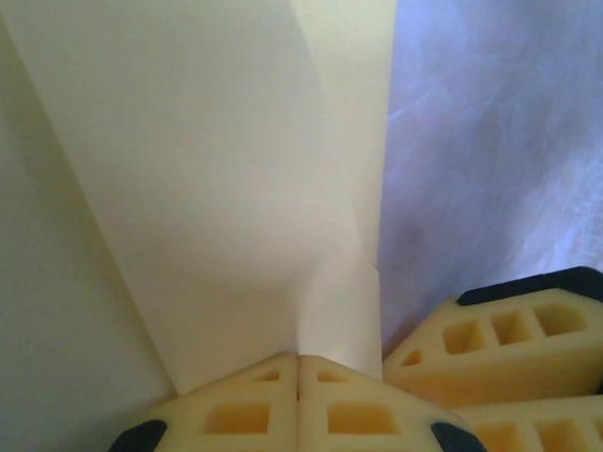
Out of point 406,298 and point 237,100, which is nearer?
point 237,100

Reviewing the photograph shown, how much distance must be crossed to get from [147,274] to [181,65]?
0.03 m

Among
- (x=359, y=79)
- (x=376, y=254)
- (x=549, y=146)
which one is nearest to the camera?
(x=359, y=79)

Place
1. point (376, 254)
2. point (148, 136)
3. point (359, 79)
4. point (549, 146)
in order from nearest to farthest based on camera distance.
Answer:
point (148, 136), point (359, 79), point (376, 254), point (549, 146)

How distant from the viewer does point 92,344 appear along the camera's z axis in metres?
0.06

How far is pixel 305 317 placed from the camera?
9.2cm

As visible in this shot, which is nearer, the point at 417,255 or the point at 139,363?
the point at 139,363

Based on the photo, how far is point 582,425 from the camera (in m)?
0.09

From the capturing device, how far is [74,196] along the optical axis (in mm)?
54

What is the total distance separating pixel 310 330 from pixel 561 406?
0.06m

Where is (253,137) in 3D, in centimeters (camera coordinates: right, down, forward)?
(-0.8, -1.5, 7.1)

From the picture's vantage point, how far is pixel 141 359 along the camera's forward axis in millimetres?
67

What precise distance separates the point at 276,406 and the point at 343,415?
12 millimetres

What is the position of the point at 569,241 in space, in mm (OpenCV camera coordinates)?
(150, 9, 240)

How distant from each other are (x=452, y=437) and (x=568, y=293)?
73mm

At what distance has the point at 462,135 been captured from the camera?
12.2 cm

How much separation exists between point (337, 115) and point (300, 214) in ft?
0.07

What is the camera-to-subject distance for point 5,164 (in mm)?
48

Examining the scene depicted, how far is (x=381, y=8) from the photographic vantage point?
85mm

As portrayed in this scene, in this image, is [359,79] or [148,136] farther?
[359,79]

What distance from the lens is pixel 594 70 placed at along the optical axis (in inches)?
7.57

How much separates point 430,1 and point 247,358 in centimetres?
8.7

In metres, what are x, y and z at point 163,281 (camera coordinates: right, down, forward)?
(-0.021, 0.009, 0.066)
